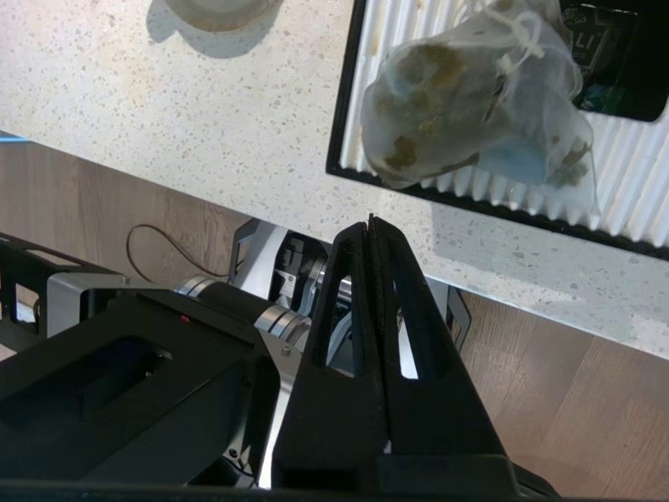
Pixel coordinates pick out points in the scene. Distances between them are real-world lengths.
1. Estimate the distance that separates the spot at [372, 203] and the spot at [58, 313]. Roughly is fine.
435mm
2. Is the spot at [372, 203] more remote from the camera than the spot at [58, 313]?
no
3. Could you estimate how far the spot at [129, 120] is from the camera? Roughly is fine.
356mm
